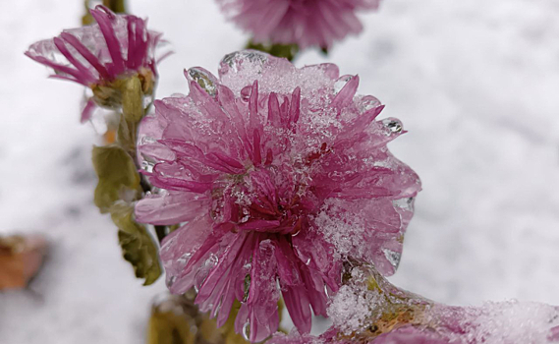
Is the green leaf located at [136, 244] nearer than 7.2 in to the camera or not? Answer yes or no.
Yes.
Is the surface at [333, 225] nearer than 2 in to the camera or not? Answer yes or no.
No.
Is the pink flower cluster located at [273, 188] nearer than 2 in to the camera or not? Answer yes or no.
No.
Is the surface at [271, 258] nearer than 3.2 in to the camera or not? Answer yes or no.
No.
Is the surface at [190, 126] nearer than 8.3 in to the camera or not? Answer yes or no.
Yes.
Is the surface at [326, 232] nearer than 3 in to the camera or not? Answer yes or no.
No.
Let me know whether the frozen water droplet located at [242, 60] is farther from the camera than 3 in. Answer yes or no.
Yes.
